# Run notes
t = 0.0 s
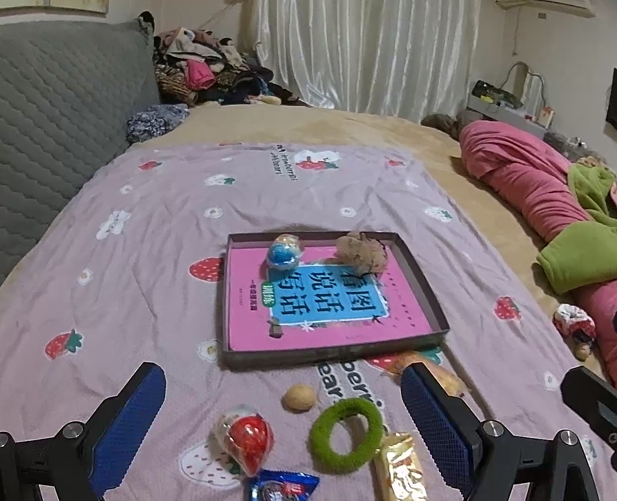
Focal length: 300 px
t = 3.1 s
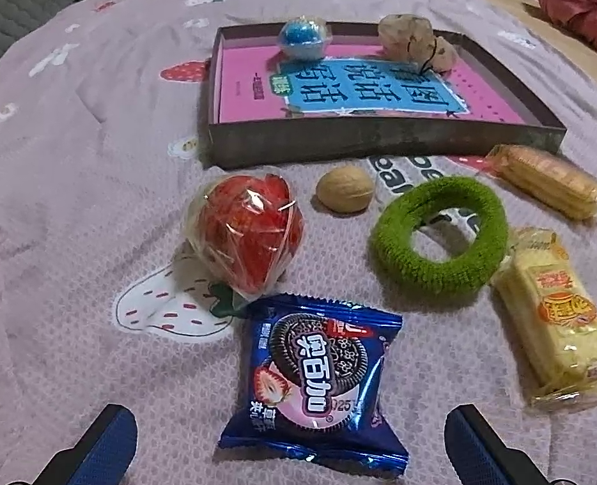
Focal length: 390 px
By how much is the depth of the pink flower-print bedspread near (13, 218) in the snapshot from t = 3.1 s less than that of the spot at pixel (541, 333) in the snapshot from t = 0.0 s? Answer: 18.4 centimetres
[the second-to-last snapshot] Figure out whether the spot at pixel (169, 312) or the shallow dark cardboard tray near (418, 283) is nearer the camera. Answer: The spot at pixel (169, 312)
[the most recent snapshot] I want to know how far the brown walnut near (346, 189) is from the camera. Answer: ~23.4 centimetres
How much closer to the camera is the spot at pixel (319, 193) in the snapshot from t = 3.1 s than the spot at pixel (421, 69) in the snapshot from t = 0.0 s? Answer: 214.8 centimetres
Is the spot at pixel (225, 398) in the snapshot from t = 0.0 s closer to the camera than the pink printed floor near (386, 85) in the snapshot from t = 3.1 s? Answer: Yes
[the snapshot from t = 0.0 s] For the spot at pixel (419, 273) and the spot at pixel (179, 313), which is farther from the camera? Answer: The spot at pixel (419, 273)
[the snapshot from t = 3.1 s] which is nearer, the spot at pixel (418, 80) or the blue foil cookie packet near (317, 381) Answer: The blue foil cookie packet near (317, 381)
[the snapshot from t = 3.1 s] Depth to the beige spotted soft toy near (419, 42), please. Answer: ~36.0 centimetres
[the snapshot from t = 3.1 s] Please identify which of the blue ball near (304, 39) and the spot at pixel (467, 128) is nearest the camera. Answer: The spot at pixel (467, 128)
